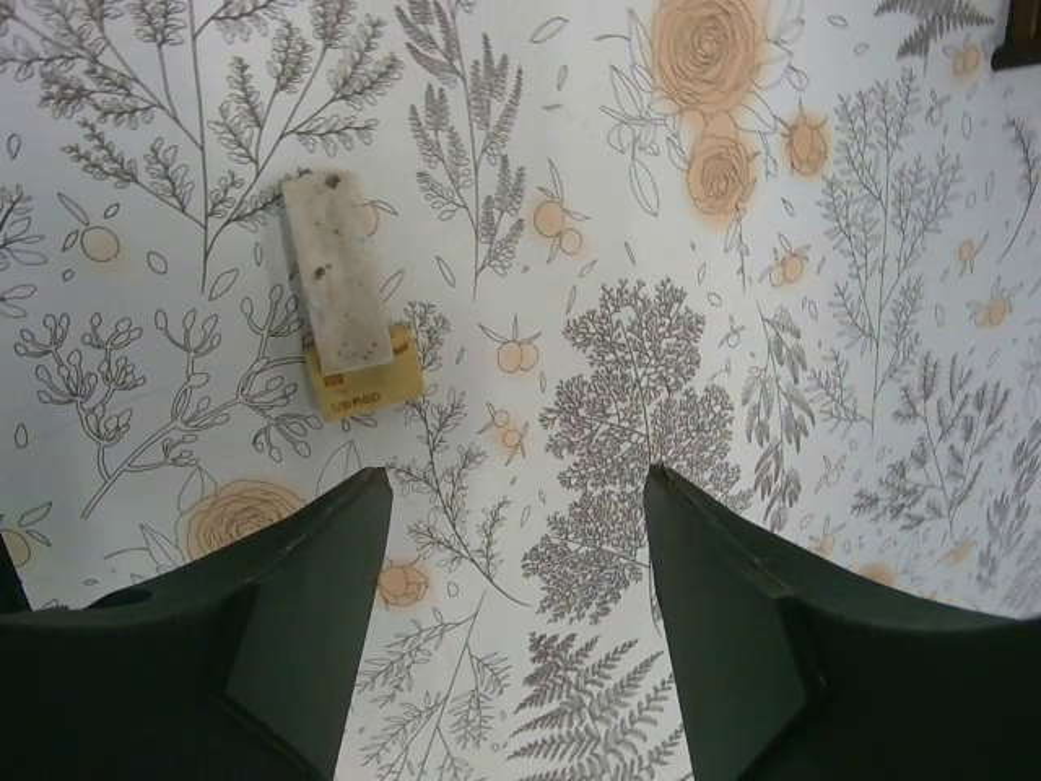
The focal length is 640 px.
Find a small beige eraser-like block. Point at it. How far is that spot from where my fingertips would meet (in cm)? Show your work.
Where the fingertips would meet: pixel (515, 480), depth ≈ 14.9 cm
Small beige eraser-like block: pixel (322, 202), depth ≈ 17.3 cm
Ahead = object depth − fingertip depth = 17.3 − 14.9 = 2.4 cm
Right of the fingertips ≈ -5.2 cm
Down from the fingertips ≈ -7.2 cm
Straight-line distance = √(ahead² + right² + down²) = √(2.4² + (-5.2)² + (-7.2)²) = 9.2 cm
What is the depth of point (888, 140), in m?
0.25
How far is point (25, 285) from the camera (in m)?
0.17
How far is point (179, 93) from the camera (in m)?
0.17
